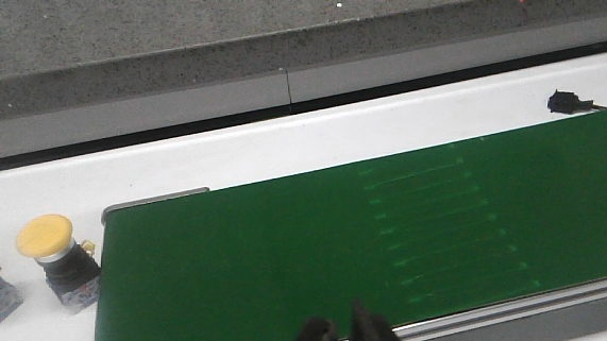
<question>Would a 2 cm slot accommodate the yellow button widthwise?</question>
<answer>Nope.</answer>
<question>Find the depth of the yellow button. Tell me briefly.</question>
<answer>The yellow button appears at a camera distance of 36.8 cm.</answer>
